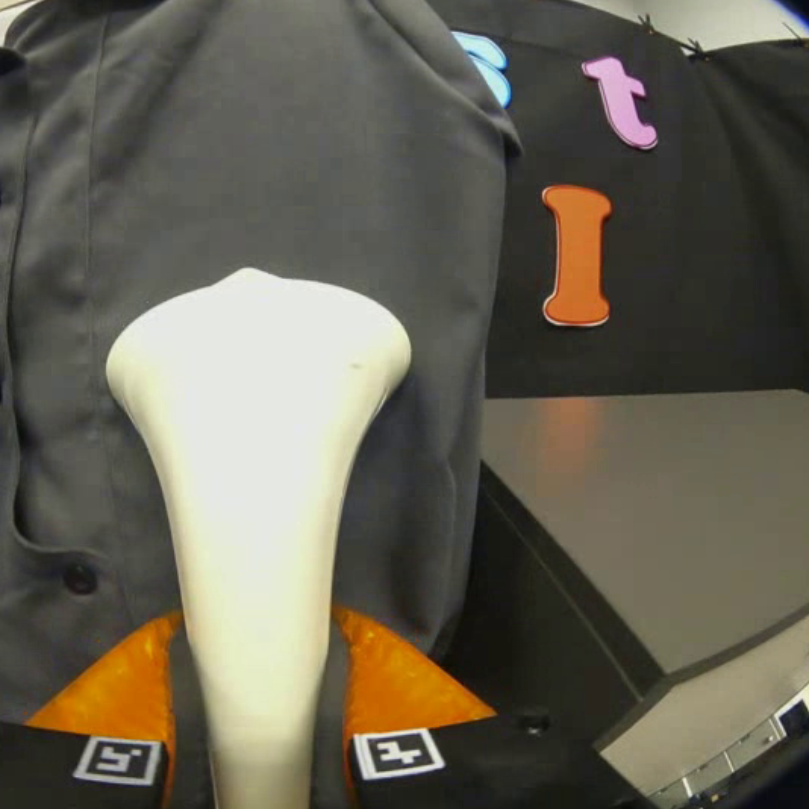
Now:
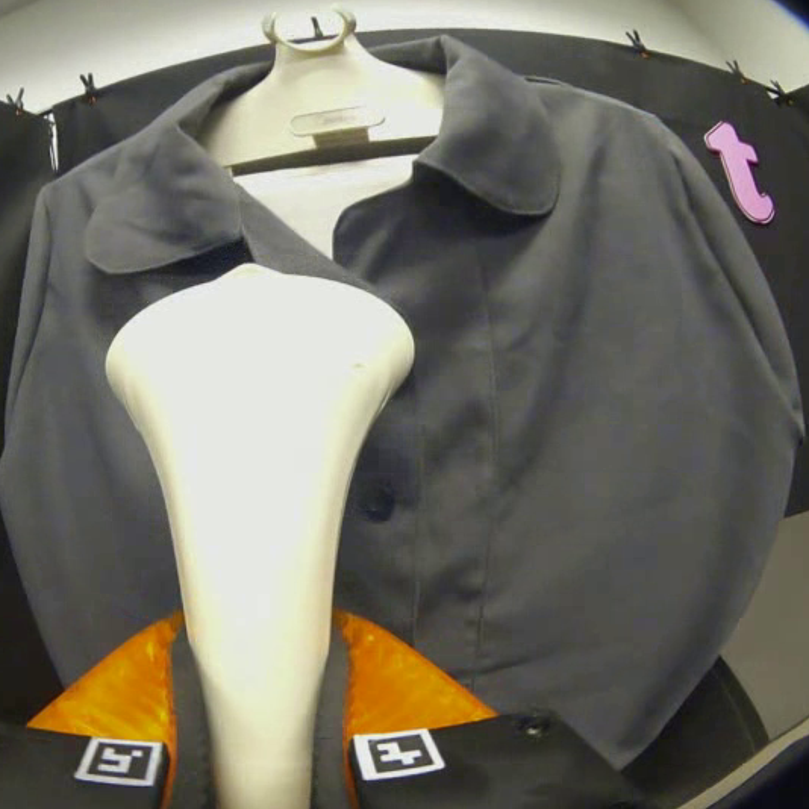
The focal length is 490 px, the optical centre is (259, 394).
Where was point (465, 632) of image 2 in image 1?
[51, 350]
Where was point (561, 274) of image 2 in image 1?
[165, 25]
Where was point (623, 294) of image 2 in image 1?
[235, 33]
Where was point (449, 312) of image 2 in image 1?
[59, 65]
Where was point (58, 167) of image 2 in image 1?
out of view
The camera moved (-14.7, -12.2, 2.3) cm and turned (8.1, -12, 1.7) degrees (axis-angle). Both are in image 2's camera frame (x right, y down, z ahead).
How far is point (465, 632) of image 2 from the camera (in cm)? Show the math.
Same point in image 1: (51, 350)
Lens distortion: too large to triangulate
Depth by eye ≈ 19.2 cm
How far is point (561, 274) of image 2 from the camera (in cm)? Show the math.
Same point in image 1: (165, 25)
Lens distortion: too large to triangulate
Depth by eye ≈ 17.9 cm
